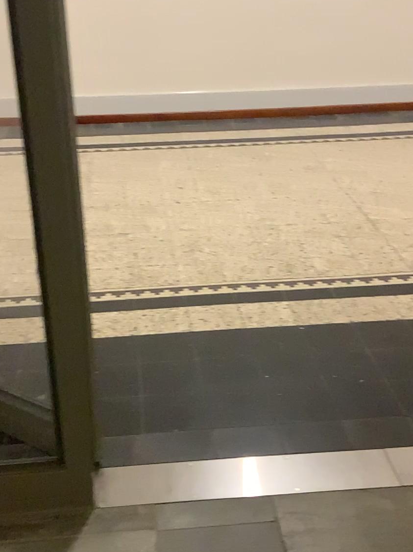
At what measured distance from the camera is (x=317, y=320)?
296cm

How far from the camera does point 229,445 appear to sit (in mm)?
2271

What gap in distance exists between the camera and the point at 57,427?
200 centimetres

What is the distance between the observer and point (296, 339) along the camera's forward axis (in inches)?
112

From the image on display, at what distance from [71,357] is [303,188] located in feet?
8.72

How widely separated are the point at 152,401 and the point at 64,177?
955mm

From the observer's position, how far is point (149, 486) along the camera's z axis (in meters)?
2.11

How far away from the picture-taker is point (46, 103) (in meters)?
1.61

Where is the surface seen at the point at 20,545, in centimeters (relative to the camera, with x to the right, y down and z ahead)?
(-46, 66, 192)

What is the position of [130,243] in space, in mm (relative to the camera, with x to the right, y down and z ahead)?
(-353, -152, 3622)

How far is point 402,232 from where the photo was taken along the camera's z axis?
374 cm

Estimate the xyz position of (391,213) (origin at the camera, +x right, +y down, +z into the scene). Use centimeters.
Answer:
(94, -32, 397)

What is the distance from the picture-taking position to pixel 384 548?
1.90 m

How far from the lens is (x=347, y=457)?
222cm
